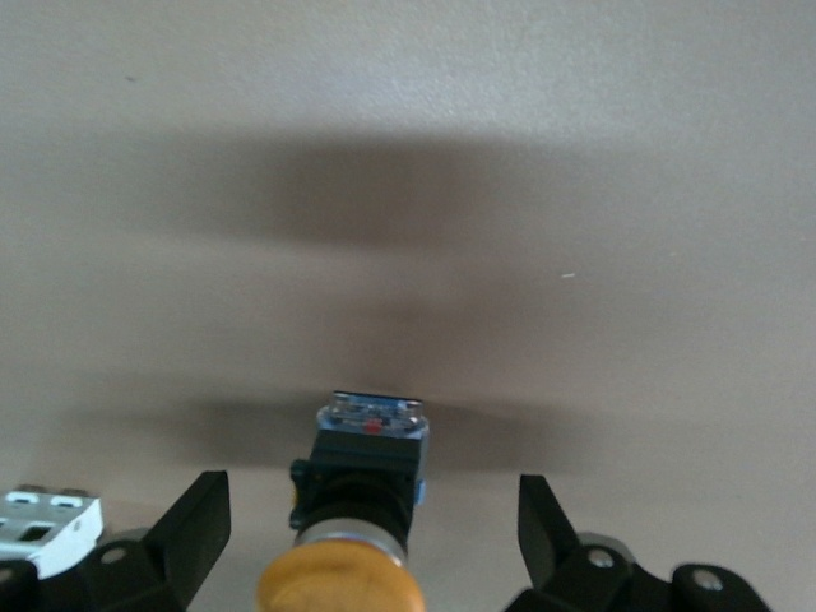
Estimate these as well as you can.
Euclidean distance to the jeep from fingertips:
not in the image
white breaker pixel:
(43, 515)
